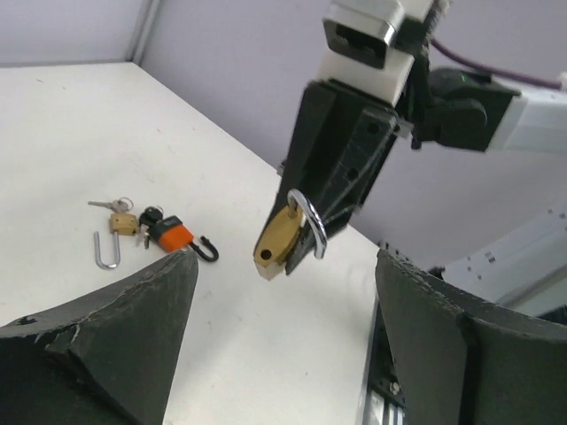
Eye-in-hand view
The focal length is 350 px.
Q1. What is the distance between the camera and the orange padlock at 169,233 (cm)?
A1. 44.1 cm

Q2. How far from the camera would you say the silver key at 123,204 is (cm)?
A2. 45.2 cm

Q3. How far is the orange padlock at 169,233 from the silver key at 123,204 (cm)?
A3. 7.5 cm

